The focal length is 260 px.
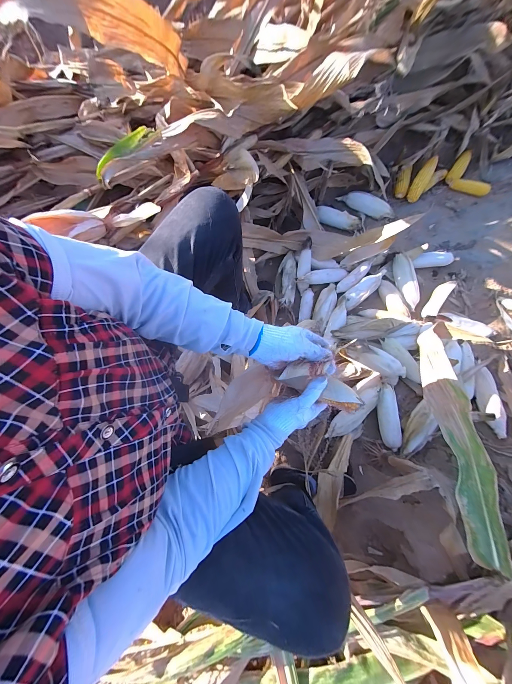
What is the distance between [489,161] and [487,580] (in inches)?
59.47

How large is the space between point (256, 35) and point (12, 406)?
3.772ft

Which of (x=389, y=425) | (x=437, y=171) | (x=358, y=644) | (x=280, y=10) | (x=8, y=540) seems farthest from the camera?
(x=437, y=171)

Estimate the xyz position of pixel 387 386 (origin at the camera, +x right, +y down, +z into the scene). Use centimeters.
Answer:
(41.3, 13.8, 80.8)

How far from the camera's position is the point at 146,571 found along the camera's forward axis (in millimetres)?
253

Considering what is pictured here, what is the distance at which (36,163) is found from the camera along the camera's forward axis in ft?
2.350

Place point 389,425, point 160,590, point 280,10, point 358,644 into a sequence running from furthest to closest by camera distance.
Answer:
1. point 280,10
2. point 389,425
3. point 358,644
4. point 160,590

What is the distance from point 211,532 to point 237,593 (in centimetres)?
7.2

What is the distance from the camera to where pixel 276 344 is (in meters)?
0.407

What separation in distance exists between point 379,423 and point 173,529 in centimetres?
69.8

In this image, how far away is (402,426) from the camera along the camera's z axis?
2.678 ft

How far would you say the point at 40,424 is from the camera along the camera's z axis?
0.629 ft

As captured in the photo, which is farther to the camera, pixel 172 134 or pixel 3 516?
pixel 172 134

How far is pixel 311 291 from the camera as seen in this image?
95.2 cm

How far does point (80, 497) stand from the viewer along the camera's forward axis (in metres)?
0.207

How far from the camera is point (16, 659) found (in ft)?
0.484

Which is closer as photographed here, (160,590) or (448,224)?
(160,590)

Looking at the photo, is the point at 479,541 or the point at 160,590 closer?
the point at 160,590

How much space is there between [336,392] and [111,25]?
29.55 inches

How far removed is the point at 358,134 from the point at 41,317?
1.172 metres

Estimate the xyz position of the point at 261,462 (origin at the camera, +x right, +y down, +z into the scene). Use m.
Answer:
(0.008, 0.189, 0.406)

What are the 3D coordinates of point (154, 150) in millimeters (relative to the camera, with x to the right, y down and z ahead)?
(-257, -486, 654)

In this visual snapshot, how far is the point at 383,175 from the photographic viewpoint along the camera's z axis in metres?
1.005
